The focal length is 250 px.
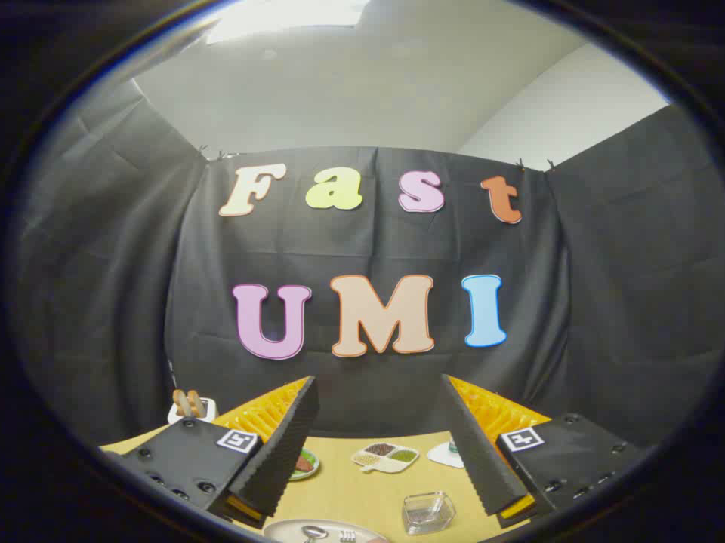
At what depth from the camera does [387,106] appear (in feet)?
5.262

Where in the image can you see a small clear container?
[428, 511]

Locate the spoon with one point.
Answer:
(313, 532)

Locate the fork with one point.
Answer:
[347, 537]

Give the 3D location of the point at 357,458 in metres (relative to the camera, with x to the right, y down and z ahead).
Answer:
(-0.031, 0.603, 0.500)

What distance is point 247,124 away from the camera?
66.95 inches

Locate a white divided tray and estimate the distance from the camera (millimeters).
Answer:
(385, 457), 500 millimeters

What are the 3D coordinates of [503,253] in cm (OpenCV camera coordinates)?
(53.0, -8.3, 82.8)

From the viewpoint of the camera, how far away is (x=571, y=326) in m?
0.705

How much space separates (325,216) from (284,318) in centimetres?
43.8

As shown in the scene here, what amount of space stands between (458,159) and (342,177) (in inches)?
21.23

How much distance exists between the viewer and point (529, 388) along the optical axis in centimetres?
66.0

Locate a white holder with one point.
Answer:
(192, 408)

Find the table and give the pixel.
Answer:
(364, 494)

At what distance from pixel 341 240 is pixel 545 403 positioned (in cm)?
108.2

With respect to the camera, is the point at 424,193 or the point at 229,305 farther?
the point at 424,193

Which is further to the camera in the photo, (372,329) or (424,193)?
(424,193)

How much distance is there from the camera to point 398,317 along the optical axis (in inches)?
30.47

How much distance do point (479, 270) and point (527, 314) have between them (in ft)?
0.872

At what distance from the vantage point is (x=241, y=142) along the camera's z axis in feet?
6.188

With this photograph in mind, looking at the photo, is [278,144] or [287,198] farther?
[278,144]

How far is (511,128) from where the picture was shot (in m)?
1.167

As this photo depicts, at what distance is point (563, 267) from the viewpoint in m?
0.767
